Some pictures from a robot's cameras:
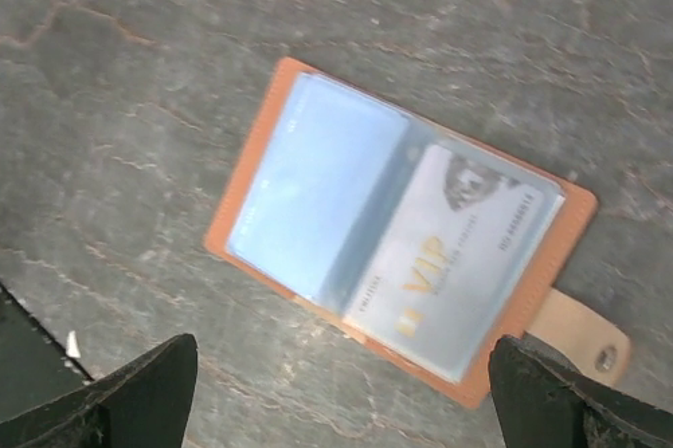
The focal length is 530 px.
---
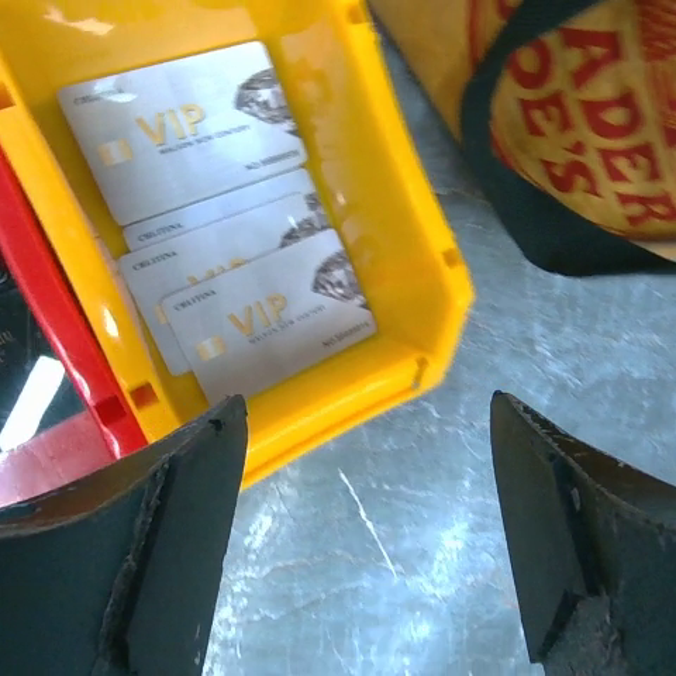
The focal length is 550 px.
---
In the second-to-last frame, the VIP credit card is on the right.
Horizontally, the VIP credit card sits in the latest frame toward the left.
